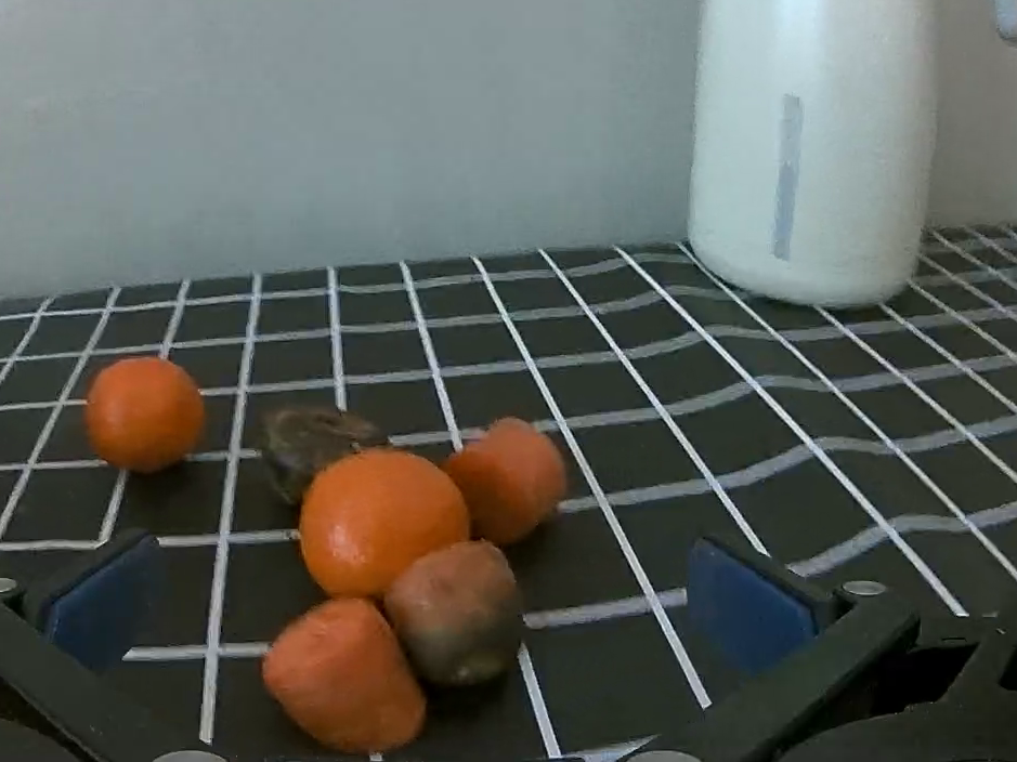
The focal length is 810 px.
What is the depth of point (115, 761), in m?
0.061
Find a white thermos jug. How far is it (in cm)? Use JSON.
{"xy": [819, 51], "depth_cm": 31.5}
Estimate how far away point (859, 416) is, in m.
0.276
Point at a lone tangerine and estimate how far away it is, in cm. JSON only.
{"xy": [144, 414], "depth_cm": 24.8}
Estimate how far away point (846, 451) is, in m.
0.252
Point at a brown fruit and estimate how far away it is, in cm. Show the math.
Pixel: (456, 627)
Edges: (403, 646), (518, 587)
Apparent span = √((518 - 403)² + (646 - 587)²) = 129 px
Actual span ≈ 2.9 cm
Distance = focal length × actual span / apparent span = 810 × 2.9 / 129 = 18.2 cm
